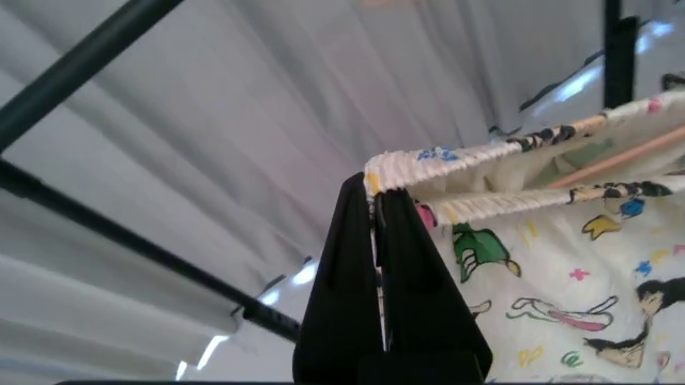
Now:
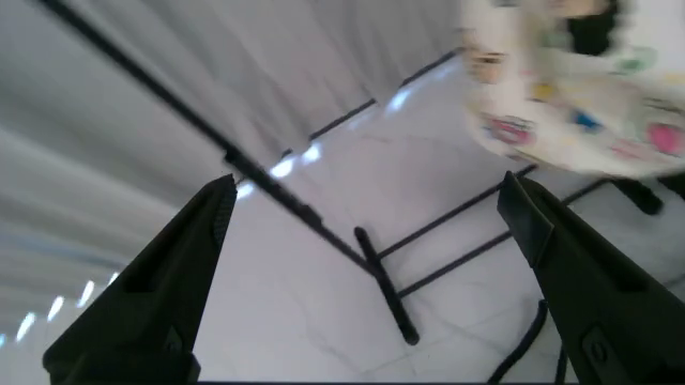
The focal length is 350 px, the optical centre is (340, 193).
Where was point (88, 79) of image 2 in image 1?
[126, 217]
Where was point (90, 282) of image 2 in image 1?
out of view
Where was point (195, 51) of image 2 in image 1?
[219, 182]
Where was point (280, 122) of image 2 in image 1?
[300, 232]
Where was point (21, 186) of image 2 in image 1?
[62, 319]
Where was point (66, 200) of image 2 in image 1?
[101, 328]
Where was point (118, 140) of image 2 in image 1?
[150, 266]
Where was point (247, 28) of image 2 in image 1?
[264, 156]
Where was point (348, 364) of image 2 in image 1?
out of view
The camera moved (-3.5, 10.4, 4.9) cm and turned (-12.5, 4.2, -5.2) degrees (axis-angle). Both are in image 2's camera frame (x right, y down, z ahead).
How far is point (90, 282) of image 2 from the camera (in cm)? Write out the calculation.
In image 1: out of view, so can't triangulate
Depth ≈ 153.8 cm
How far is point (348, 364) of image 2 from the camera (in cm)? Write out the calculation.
In image 1: out of view, so can't triangulate
Depth ≈ 102.2 cm
